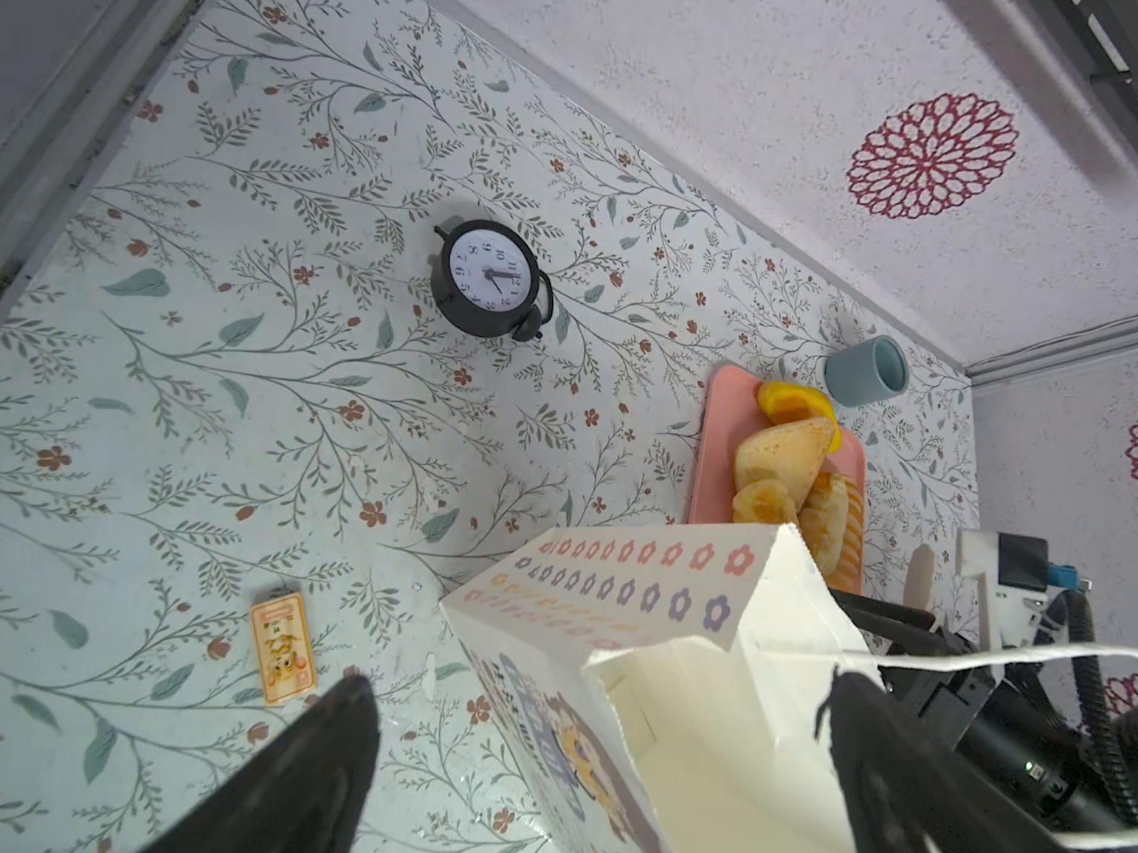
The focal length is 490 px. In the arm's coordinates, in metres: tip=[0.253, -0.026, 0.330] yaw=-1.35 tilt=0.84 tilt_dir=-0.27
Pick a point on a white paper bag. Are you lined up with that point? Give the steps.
White paper bag: pixel (619, 631)
Where the gripper would land if it went straight down: (401, 595)
Error right in the picture ≈ 0.056 m
Error up in the picture ≈ -0.001 m
Picture right, in the arm's axes = (cos(yaw), sin(yaw)) = (cos(-1.35), sin(-1.35)) = (0.219, -0.976)
Picture up, in the arm's axes = (-sin(yaw), cos(yaw)) = (0.976, 0.219)
Move = error right × picture right + error up × picture up = 0.056 × (0.219, -0.976) + (-0.001) × (0.976, 0.219) = (0.011, -0.055) m
Goal = tip + move = (0.253, -0.026) + (0.011, -0.055) = (0.264, -0.081) m
Length of the move = √(0.011² + (-0.055)²) = 0.056 m
Lined up (within 0.02 m)? 0.056 ≥ 0.02, so no
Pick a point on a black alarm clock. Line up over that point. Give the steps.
Black alarm clock: pixel (486, 274)
Where the gripper would land if it went straight down: (401, 595)
Error right in the picture ≈ 0.039 m
Error up in the picture ≈ 0.243 m
Picture right, in the arm's axes = (cos(yaw), sin(yaw)) = (cos(-1.35), sin(-1.35)) = (0.219, -0.976)
Picture up, in the arm's axes = (-sin(yaw), cos(yaw)) = (0.976, 0.219)
Move = error right × picture right + error up × picture up = 0.039 × (0.219, -0.976) + 0.243 × (0.976, 0.219) = (0.246, 0.015) m
Goal = tip + move = (0.253, -0.026) + (0.246, 0.015) = (0.499, -0.011) m
Length of the move = √(0.246² + 0.015²) = 0.246 m
Lined up before the move (within 0.02 m)? 0.246 ≥ 0.02, so no
